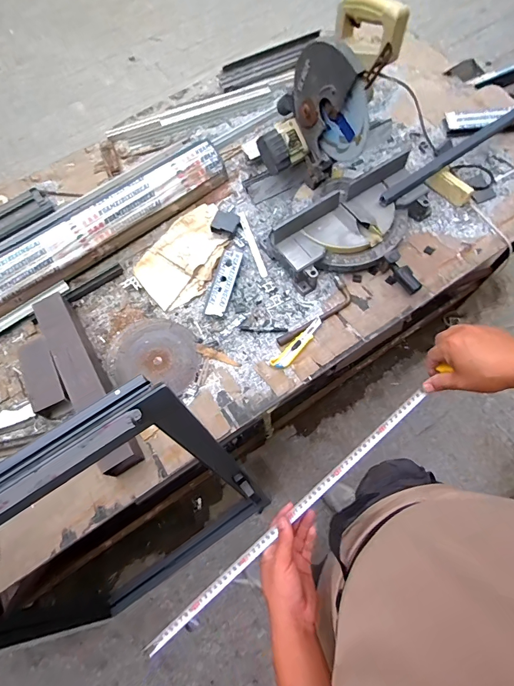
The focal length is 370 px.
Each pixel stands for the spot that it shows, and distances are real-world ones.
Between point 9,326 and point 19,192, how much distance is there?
0.489 metres

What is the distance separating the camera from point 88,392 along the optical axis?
0.894 m

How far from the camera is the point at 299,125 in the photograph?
0.985m

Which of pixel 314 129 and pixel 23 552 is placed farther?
pixel 314 129

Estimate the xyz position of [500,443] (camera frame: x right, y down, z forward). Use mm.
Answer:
(1041, 428, 1565)

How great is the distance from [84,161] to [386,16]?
3.353 feet

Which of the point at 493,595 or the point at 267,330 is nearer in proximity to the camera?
the point at 493,595

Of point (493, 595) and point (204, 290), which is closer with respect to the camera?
point (493, 595)

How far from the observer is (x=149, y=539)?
4.743 ft

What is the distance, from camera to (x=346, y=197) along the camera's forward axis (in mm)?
1032

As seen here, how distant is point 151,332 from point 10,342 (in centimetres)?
40.0

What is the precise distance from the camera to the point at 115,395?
52.1cm

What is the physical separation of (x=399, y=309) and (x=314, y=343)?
256mm

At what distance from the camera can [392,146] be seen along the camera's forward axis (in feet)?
3.978

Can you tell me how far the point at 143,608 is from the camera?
136.5 centimetres

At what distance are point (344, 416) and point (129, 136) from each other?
1.374 metres

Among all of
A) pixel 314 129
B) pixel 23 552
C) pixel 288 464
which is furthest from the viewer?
pixel 288 464

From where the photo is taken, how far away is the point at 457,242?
42.74 inches

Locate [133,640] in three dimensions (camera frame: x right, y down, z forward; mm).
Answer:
(-455, 1098, 1354)

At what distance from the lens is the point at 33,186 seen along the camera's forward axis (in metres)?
1.253

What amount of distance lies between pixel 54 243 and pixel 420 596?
1130 millimetres

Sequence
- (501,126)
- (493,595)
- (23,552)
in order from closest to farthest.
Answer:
(493,595), (23,552), (501,126)

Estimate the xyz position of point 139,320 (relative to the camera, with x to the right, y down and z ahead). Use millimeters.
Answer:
(-343, -64, 1067)
